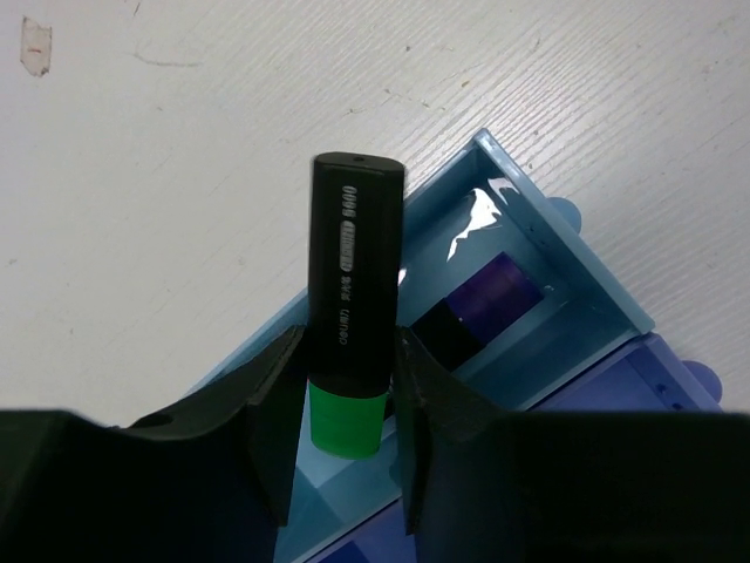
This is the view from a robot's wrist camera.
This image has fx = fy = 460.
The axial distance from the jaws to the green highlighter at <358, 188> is 1cm.
